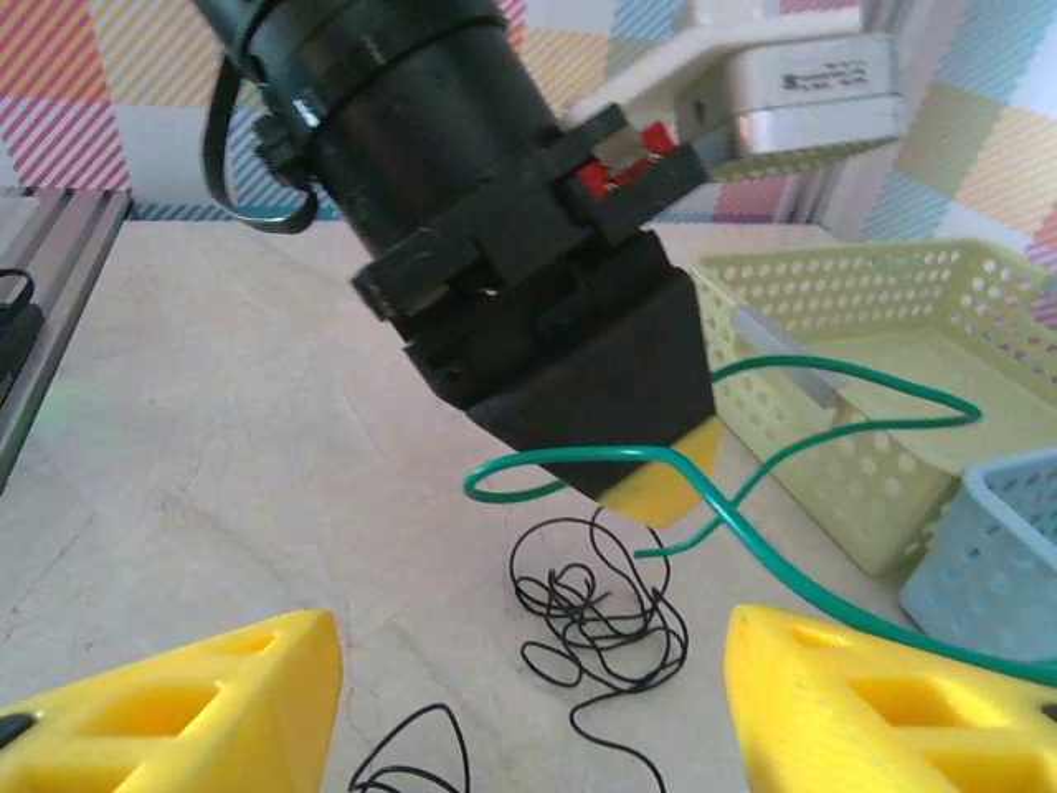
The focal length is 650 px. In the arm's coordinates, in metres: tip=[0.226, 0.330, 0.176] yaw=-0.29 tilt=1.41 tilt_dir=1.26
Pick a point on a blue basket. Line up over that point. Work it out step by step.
Blue basket: pixel (981, 593)
Where the gripper would land: below the image
Error right in the image ≈ 0.206 m
Error up in the image ≈ 0.115 m
Image right, in the arm's axes = (cos(yaw), sin(yaw)) = (cos(-0.29), sin(-0.29)) = (0.958, -0.286)
Image up, in the arm's axes = (-sin(yaw), cos(yaw)) = (0.286, 0.958)
Move = error right * image right + error up * image up = 0.206 * (0.958, -0.286) + 0.115 * (0.286, 0.958) = (0.230, 0.051) m
Target = tip + move = (0.226, 0.330) + (0.230, 0.051) = (0.456, 0.381) m
Length of the move = sqrt(0.230^2 + 0.051^2) = 0.236 m
Lined up before the move (within 0.02 m)? 0.236 >= 0.02, so no
